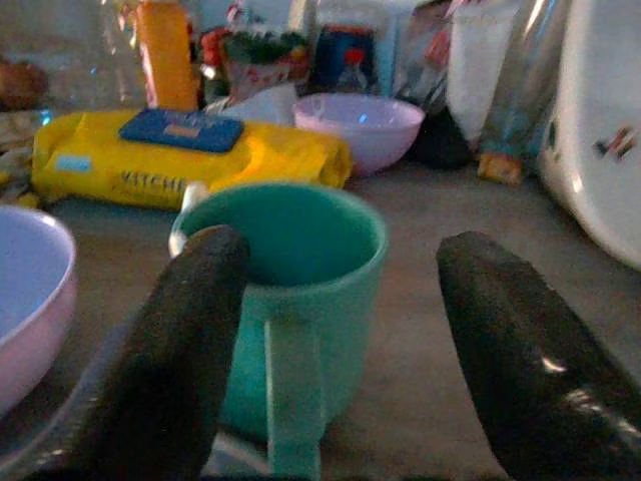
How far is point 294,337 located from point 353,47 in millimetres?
455

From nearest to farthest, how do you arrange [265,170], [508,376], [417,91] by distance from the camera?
[508,376] → [265,170] → [417,91]

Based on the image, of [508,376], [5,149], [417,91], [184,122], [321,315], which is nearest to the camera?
[508,376]

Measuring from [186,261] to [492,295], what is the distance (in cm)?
5.7

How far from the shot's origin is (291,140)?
0.32 m

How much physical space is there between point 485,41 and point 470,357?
44.9 centimetres

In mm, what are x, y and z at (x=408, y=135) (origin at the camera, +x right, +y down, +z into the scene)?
(86, -96, 390)

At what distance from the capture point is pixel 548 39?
437 millimetres

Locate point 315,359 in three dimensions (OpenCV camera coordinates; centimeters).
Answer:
(-0.1, 3.7, 11.8)

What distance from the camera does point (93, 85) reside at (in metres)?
0.58

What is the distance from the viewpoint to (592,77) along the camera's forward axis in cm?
29.3

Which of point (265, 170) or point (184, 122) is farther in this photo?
point (184, 122)

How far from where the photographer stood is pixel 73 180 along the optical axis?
0.30 meters

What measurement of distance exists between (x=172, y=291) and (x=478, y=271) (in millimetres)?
57

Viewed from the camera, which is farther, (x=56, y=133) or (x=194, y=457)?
(x=56, y=133)

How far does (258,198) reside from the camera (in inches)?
7.18

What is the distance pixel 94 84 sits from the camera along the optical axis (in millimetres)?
582

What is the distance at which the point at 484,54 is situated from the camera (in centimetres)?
43.8

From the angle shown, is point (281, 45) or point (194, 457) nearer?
point (194, 457)

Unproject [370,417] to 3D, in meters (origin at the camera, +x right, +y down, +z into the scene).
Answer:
(0.023, 0.083, 0.181)

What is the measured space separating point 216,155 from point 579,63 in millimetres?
280

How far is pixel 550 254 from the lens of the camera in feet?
1.02

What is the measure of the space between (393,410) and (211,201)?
0.12m
